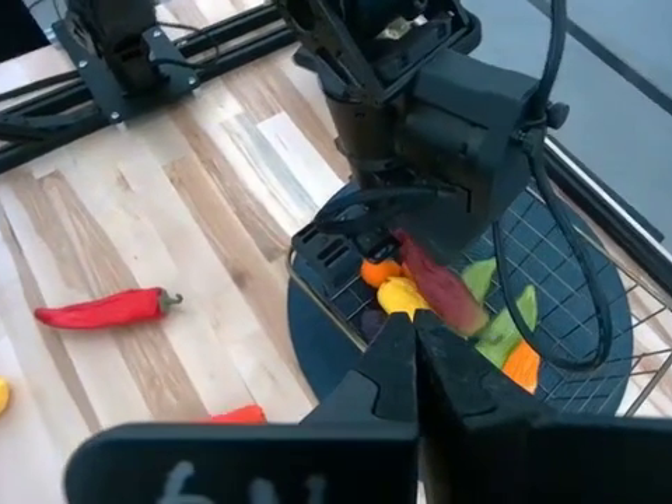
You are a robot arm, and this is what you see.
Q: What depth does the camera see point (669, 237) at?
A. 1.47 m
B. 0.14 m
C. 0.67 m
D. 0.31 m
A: A.
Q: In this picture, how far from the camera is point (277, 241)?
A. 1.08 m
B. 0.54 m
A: B.
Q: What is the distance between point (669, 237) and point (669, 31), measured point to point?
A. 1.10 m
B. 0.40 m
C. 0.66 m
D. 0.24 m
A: A.
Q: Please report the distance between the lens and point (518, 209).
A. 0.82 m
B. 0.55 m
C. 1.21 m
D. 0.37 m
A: B.
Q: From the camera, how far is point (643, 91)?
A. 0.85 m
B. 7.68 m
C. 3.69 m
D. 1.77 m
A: D.
